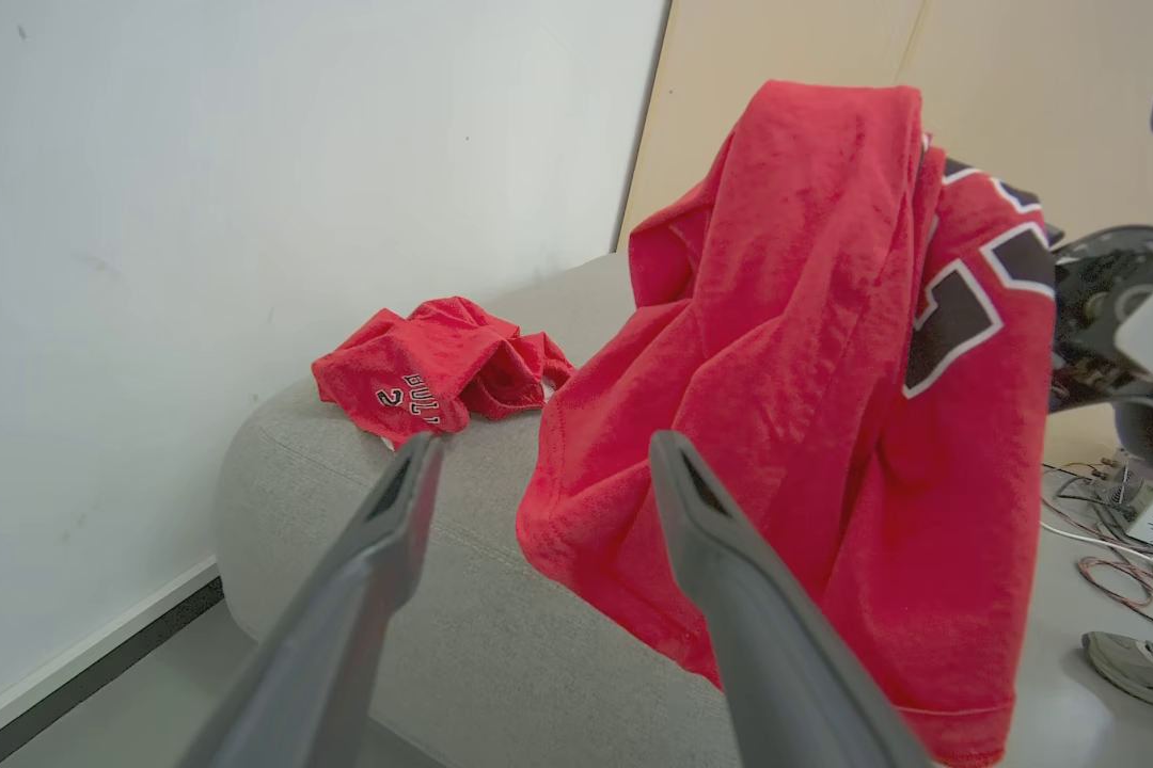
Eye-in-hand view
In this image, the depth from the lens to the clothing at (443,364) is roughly 409 mm.
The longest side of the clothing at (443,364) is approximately 207 mm.
